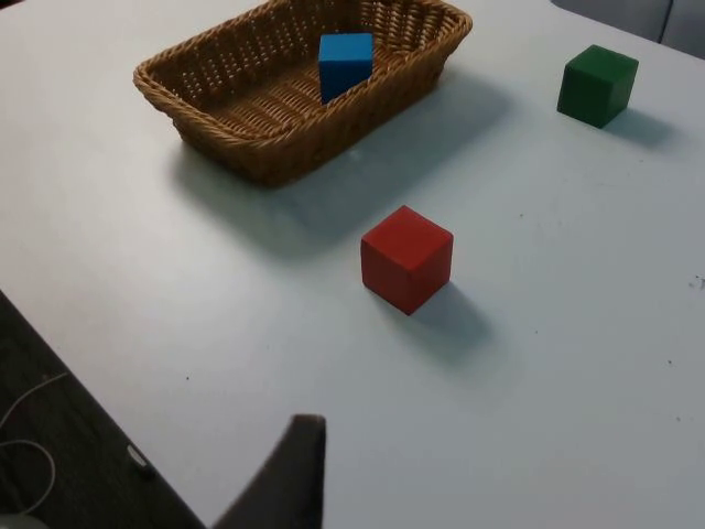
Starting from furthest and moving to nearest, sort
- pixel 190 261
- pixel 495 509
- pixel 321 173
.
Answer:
1. pixel 321 173
2. pixel 190 261
3. pixel 495 509

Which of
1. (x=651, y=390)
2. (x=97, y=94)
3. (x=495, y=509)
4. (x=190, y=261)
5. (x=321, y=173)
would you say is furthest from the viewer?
(x=97, y=94)

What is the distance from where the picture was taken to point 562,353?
477 mm

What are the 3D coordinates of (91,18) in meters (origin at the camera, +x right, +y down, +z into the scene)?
(-0.324, -0.332, 0.846)

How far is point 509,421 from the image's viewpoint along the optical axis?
44.2 cm

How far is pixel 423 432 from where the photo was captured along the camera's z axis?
439mm

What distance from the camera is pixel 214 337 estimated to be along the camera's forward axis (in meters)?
0.500

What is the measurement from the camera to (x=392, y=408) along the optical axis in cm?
45.2

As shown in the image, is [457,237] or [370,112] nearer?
[457,237]

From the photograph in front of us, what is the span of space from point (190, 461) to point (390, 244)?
0.201m

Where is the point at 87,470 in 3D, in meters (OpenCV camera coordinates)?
(-0.528, 0.374, 1.357)

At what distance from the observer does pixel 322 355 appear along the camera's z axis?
19.08 inches

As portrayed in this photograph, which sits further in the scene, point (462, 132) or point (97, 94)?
point (97, 94)

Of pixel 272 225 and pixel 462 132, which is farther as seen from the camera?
pixel 462 132

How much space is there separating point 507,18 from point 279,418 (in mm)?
587

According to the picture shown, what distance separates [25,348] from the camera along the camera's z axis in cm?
157.0

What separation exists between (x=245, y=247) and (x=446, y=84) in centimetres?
30.4

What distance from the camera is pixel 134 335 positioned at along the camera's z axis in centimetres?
50.5

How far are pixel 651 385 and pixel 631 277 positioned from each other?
0.100 metres

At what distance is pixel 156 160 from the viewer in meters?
0.648

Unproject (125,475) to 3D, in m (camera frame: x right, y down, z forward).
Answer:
(-0.450, 0.382, 1.345)

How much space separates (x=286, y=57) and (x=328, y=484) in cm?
49.1

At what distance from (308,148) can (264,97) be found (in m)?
0.134
